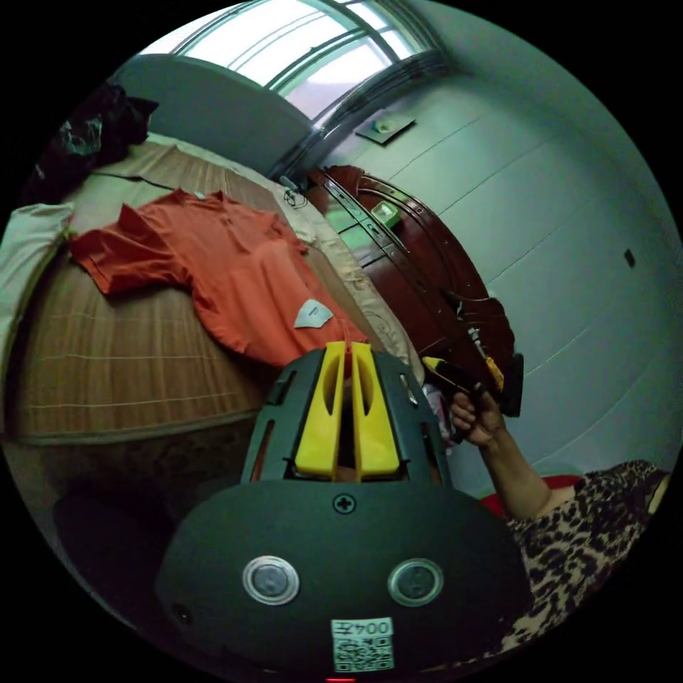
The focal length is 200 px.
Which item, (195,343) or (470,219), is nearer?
(195,343)

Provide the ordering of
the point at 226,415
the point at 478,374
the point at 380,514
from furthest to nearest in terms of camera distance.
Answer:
the point at 478,374, the point at 226,415, the point at 380,514

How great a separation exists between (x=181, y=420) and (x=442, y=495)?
0.389m

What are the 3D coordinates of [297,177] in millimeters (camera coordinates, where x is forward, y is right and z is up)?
(2269, -680, 2497)

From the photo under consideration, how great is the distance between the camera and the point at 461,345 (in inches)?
47.46

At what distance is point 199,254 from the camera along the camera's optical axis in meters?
0.505

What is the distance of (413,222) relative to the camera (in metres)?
1.538

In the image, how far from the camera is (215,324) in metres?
0.424

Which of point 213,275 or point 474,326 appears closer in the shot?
point 213,275

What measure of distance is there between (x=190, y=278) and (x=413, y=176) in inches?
89.98

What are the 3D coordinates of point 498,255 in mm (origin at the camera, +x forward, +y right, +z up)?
(1224, 1253, 747)

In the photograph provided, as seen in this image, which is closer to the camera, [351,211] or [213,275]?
[213,275]

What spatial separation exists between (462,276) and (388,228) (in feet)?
2.452

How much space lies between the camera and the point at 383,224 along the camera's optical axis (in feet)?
5.102

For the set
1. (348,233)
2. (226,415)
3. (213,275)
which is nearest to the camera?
(226,415)

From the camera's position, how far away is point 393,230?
164.5cm

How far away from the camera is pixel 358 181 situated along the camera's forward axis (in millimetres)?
1849

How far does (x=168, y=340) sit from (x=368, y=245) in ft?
5.204

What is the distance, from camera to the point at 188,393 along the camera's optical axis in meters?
0.306

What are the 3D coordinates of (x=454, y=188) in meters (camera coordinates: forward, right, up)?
(1.360, 1.051, 1.500)

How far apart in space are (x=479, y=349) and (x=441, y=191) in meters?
1.531

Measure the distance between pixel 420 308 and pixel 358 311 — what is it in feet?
1.532

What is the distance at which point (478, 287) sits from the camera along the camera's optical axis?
1.282 m
